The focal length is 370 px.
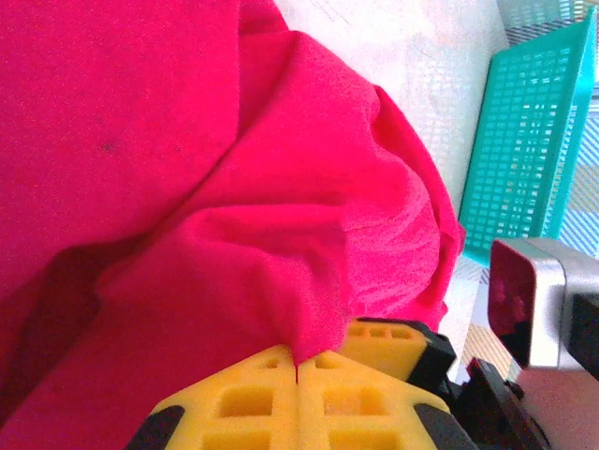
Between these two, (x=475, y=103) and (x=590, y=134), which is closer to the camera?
(x=475, y=103)

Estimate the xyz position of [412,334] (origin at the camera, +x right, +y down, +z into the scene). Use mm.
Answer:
(58, 53, 181)

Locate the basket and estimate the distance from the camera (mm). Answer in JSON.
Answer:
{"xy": [523, 141], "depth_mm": 453}

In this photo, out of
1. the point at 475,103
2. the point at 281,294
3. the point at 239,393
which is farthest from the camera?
the point at 475,103

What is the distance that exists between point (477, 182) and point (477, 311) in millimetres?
380

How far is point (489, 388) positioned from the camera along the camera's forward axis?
5.95 inches

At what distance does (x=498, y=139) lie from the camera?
0.478 m

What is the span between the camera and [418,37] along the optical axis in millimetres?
329

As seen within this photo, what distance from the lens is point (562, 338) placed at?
0.399 ft

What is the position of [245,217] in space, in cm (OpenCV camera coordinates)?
(-1.7, -0.3, 12.9)

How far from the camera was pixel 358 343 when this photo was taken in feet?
0.579

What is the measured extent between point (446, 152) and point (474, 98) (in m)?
0.101

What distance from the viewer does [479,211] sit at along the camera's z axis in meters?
0.491

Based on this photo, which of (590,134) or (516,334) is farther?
(590,134)

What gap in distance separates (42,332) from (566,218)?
83.1 cm

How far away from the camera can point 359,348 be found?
17.7 cm

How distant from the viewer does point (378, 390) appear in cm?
6.8
